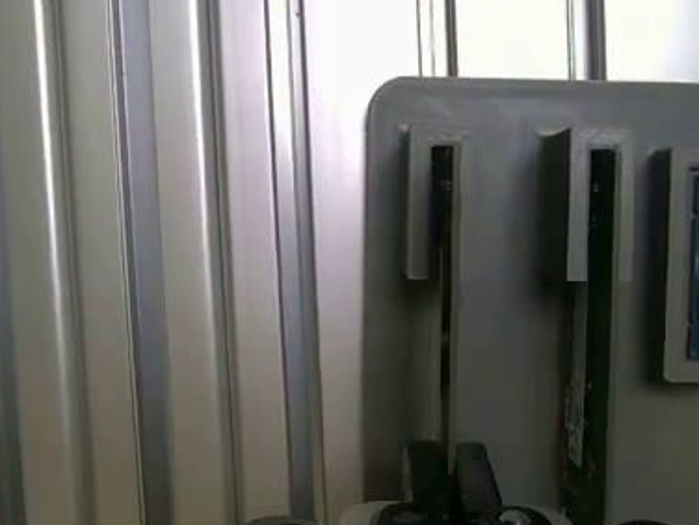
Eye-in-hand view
Measured from the camera, the closer of point x=519, y=522 and point x=69, y=512 is point x=519, y=522.
The photo places point x=579, y=174 at a depth of 16 cm.
A straight line from point x=69, y=512 to point x=428, y=490 would be 12 cm long.
Depth-wise, point x=86, y=233 exceeds point x=428, y=490 by 7 cm.
Point x=218, y=142 has a depth from the camera of 19 cm.
The distance between the lens and point x=62, y=177 is 20 cm.
